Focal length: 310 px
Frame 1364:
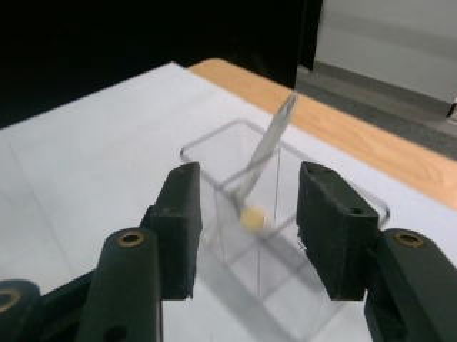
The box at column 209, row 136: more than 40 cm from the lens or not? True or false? false
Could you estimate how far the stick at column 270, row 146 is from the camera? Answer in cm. 21.6 cm
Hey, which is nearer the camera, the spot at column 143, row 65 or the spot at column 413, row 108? the spot at column 143, row 65
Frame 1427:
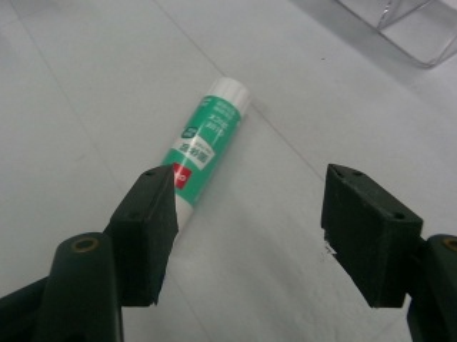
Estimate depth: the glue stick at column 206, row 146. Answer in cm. 15.2 cm
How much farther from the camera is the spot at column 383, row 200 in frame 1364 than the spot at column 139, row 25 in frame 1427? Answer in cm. 8.1 cm
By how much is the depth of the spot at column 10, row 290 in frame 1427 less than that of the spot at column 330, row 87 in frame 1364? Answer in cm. 155.2 cm
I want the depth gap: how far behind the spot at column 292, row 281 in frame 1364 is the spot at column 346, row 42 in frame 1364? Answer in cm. 144.3 cm
